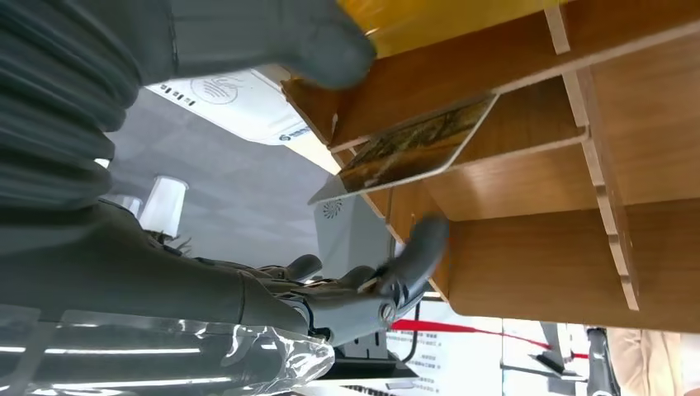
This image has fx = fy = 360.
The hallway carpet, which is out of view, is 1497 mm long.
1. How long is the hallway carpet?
1497 mm
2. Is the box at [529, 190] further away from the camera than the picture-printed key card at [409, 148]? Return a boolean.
true
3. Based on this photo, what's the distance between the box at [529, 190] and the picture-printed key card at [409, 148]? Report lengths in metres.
Best guess: 0.118 m.
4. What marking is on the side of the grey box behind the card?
It has a round cluster of small dark holes.
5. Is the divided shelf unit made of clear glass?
No, it looks like brown wood.
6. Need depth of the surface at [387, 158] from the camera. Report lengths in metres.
The depth is 0.118 m.
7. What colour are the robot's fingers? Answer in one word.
Black
